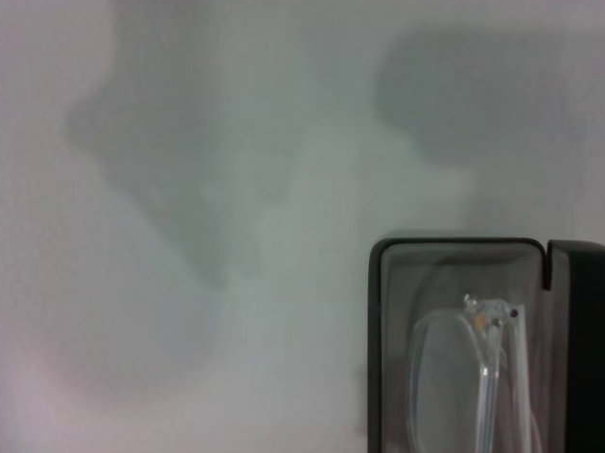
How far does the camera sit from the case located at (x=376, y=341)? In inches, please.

8.9 in.

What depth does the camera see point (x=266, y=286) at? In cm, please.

22.0 cm.

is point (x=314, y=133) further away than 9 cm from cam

Yes.

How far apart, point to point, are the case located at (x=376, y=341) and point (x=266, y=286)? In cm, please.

4.8 cm.

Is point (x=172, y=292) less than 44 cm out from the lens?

Yes.

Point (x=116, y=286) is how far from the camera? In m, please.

0.214 m.

